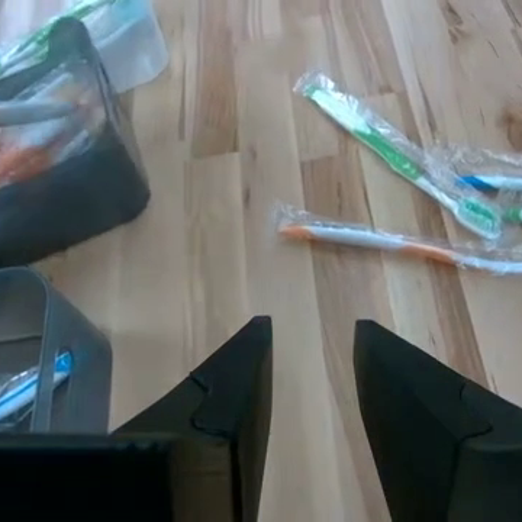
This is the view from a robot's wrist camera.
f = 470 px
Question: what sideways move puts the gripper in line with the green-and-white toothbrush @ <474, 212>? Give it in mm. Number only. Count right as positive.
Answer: 117

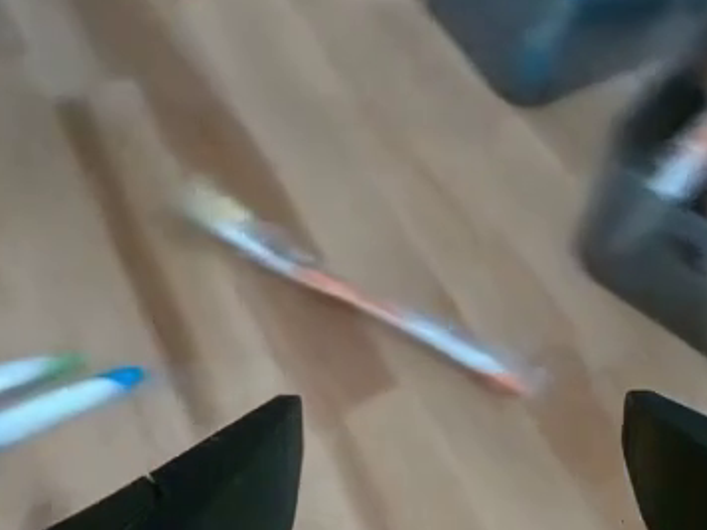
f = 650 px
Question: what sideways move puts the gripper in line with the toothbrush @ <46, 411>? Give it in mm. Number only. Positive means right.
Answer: -168

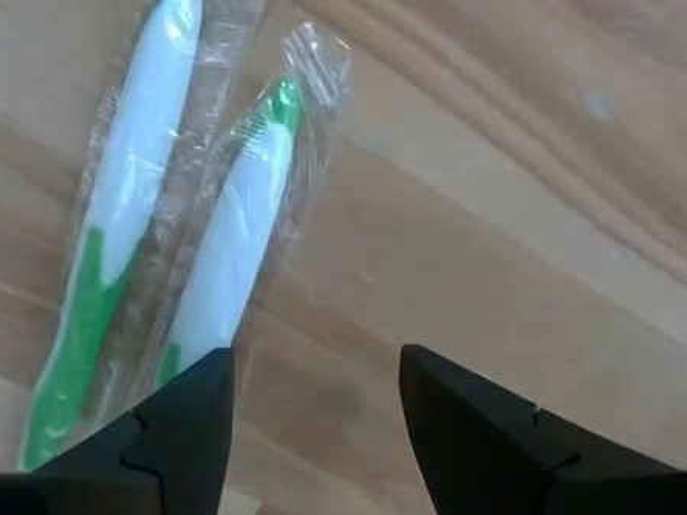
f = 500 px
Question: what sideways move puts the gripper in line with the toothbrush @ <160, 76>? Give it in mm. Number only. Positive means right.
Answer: -33

